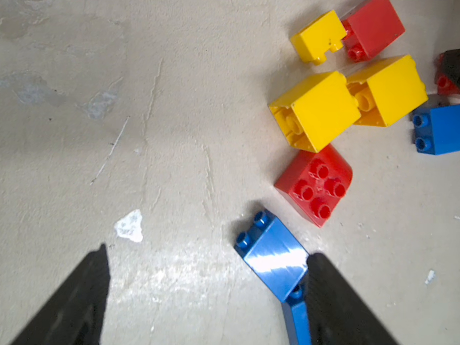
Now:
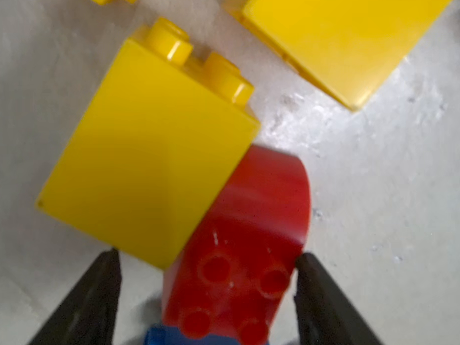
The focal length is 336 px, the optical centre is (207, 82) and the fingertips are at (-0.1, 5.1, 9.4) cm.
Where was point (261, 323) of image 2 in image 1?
[328, 208]
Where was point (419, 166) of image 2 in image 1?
[384, 190]
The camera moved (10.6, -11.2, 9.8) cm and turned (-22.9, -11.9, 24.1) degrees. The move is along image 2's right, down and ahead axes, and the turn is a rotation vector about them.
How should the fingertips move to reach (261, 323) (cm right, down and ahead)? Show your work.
Same point in image 1: (328, 208)
Lens distortion: small
Corrected for the turn = (328, 208) rotated by (22.9, 11.9, -24.1) degrees = (424, -2)
Parallax in y = -2 - 323 = -325 px
Pixels from centre = -2 - 82 = -84 px
Depth = (focal length * move down - pixels from centre * move ahead) / parallax = (336 * (-11.2) - (-84) * 9.8) / (-325) = (-3763.2 - (-823.2)) / (-325) = -2940 / (-325) = 9.0 cm
Right of the camera: about 1.5 cm
Down from the camera: about 6.1 cm
From the fingertips = (right, down, depth) - fingertips = (1.5, 6.1, 9.0) - (-0.1, 5.1, 9.4) = (1.6, 1.0, -0.4) cm
Is that point where the fingertips would close? yes
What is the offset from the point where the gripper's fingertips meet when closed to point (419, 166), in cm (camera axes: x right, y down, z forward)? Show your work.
Same point in image 1: (384, 190)
Lens distortion: small
Corrected for the turn = (384, 190) rotated by (22.9, 11.9, -24.1) degrees = (489, -48)
Parallax in y = -48 - 166 = -214 px
Pixels from centre = -48 - 82 = -130 px
Depth = (focal length * move down - pixels from centre * move ahead) / parallax = (336 * (-11.2) - (-130) * 9.8) / (-214) = (-3763.2 - (-1274)) / (-214) = -2489.2 / (-214) = 11.6 cm
Right of the camera: about 7.4 cm
Down from the camera: about 2.7 cm
From the fingertips = (right, down, depth) - fingertips = (7.4, 2.7, 11.6) - (-0.1, 5.1, 9.4) = (7.5, -2.4, 2.2) cm
Is that point where the fingertips would close? no
